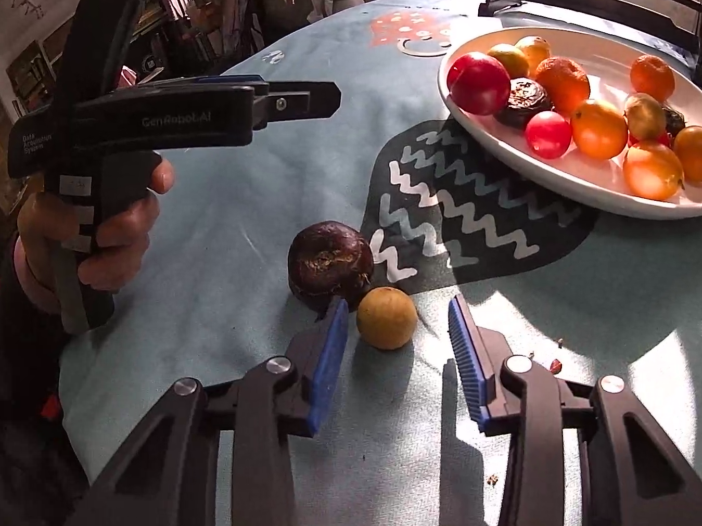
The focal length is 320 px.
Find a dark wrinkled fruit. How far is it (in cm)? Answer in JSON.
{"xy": [329, 258], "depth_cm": 14.3}
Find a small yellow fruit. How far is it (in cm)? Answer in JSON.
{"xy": [387, 317], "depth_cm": 12.0}
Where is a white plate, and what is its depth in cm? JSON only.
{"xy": [566, 176], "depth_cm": 13.2}
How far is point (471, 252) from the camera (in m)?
0.158
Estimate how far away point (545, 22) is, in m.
0.362
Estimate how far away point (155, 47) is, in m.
2.549
